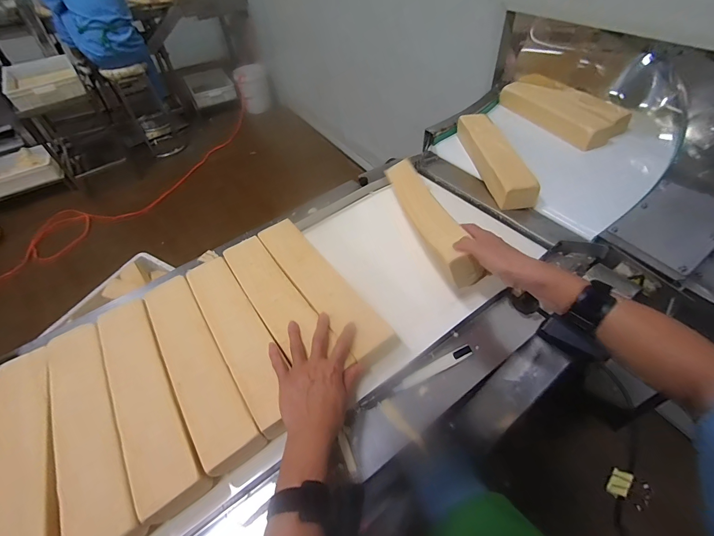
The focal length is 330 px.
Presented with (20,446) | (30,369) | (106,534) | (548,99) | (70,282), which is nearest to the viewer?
(106,534)

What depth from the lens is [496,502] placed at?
1.872 feet

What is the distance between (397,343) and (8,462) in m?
0.56

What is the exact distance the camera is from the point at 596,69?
996 millimetres

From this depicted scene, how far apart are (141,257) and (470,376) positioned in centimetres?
140.1

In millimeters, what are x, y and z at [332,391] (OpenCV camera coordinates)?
(-33, 162, 437)

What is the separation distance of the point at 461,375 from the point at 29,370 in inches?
26.74

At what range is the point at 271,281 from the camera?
610 mm

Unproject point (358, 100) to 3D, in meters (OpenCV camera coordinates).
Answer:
(0.007, -1.103, 2.198)

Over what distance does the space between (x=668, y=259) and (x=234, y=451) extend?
0.78 metres

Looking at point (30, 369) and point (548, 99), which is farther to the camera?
point (548, 99)

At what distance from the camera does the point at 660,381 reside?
0.38m

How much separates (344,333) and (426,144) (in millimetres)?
678

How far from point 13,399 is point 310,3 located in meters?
2.32

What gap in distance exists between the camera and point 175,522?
0.44m

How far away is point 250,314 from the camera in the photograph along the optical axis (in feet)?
1.85

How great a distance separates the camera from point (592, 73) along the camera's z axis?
101.9 centimetres

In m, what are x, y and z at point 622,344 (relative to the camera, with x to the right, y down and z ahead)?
(0.319, 0.091, 0.401)

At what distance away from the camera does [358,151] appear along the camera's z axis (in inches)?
99.43

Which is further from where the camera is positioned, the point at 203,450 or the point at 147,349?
the point at 147,349

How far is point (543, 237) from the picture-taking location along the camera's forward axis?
0.70 metres

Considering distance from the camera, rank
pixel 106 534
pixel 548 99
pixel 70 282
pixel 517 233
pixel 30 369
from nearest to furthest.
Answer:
1. pixel 106 534
2. pixel 30 369
3. pixel 517 233
4. pixel 548 99
5. pixel 70 282

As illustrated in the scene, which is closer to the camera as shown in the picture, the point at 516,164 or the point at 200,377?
the point at 200,377
